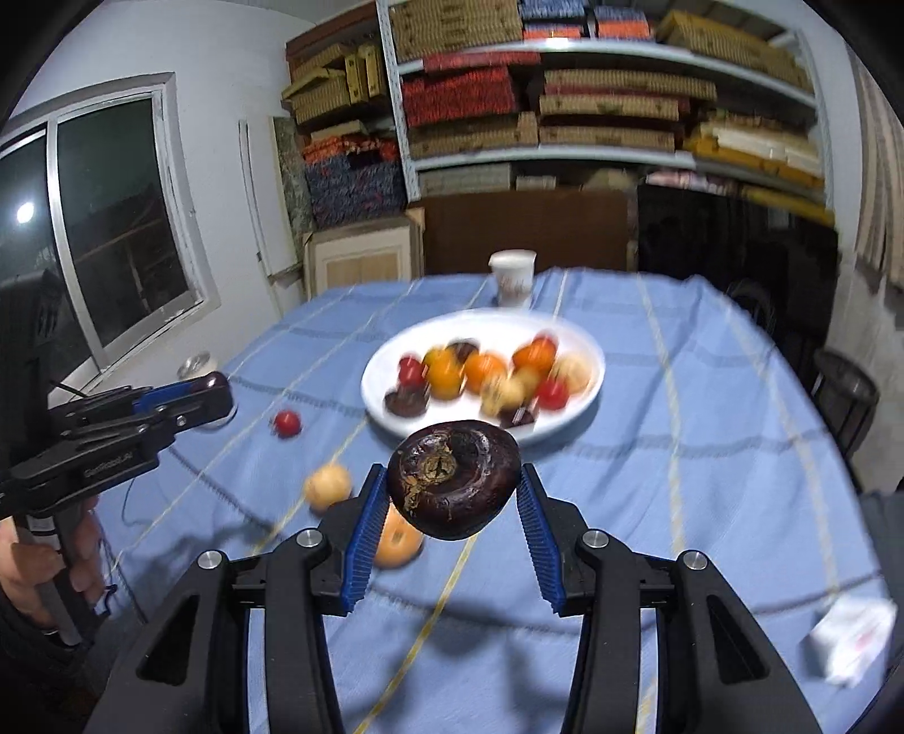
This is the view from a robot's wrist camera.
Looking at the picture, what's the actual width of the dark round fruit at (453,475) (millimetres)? Probably around 44 mm.
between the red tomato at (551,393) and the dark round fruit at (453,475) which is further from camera Farther: the red tomato
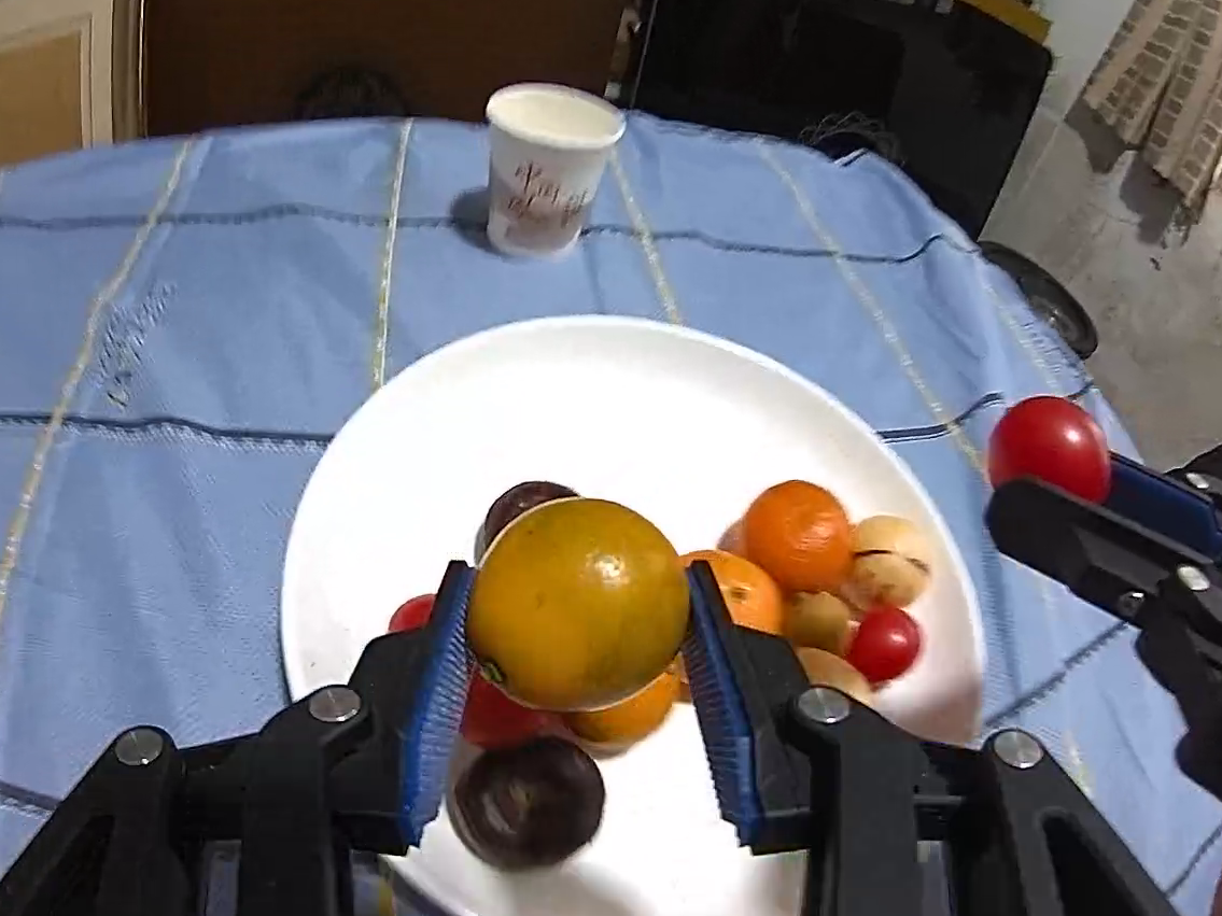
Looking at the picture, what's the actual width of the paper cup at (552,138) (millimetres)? Probably around 59 mm.
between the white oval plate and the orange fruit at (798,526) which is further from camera Farther: the white oval plate
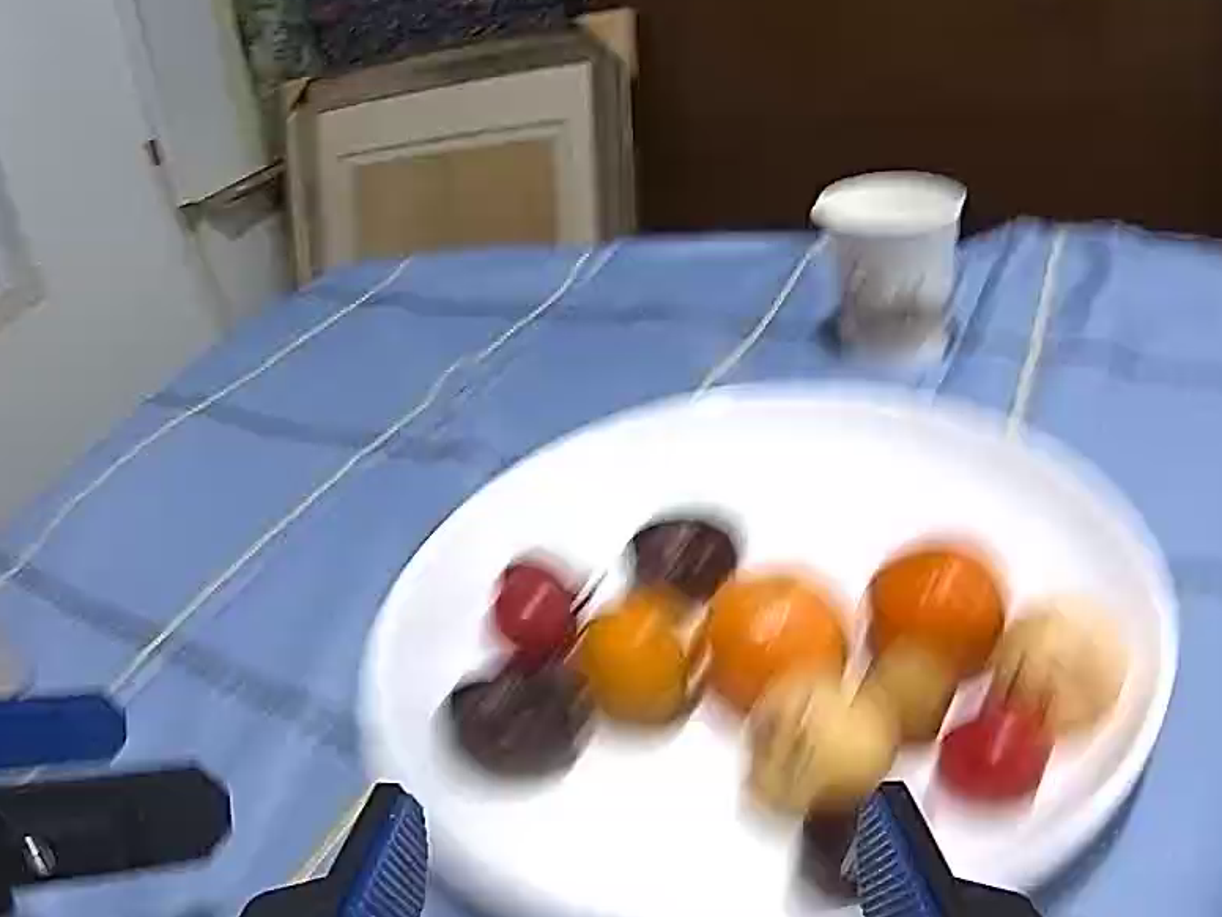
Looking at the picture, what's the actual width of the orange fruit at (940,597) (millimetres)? Probably around 42 mm.
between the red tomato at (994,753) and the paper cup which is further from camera Farther: the paper cup
